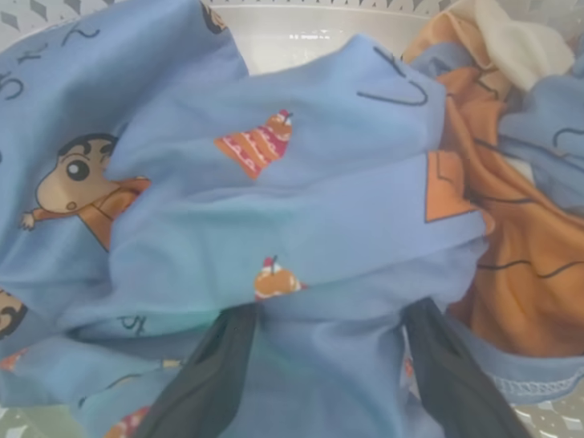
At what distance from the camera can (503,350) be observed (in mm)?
125

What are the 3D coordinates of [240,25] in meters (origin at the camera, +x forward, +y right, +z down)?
(0.164, -0.019, -0.074)

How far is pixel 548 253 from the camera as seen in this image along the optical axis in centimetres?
10.9

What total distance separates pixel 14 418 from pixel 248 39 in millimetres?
162

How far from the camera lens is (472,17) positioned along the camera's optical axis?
14.2 cm

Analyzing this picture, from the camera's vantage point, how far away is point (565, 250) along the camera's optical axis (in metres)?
0.106

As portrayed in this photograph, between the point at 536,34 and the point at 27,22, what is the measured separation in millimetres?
163

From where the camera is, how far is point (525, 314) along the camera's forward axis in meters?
0.121

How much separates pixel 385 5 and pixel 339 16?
18 millimetres

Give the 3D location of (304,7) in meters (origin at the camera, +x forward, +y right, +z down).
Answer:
(0.160, 0.005, -0.080)

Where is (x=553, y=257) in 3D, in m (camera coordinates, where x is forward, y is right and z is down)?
(0.109, 0.079, 0.011)

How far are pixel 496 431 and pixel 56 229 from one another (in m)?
0.126

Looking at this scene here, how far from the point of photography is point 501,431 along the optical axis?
0.059 metres

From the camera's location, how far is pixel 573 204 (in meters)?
0.100

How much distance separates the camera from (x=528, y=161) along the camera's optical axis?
0.352ft

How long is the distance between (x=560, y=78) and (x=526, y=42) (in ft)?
0.078

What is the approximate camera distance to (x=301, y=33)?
171mm
